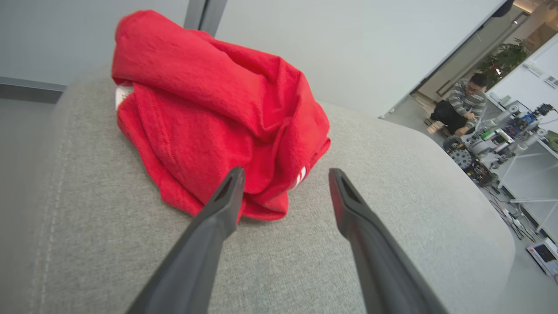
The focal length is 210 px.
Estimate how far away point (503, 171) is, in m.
1.971
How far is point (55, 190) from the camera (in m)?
0.161
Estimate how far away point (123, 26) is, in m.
0.179
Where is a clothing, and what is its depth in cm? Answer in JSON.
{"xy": [219, 112], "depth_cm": 16.5}
